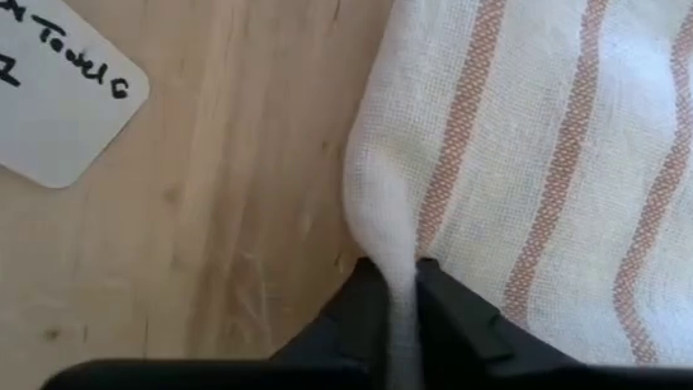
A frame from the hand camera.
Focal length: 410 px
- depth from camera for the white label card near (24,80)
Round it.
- 8 cm
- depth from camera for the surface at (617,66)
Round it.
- 11 cm
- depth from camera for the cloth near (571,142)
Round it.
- 11 cm
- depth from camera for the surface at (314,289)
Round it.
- 10 cm
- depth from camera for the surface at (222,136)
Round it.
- 9 cm
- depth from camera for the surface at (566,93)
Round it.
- 11 cm
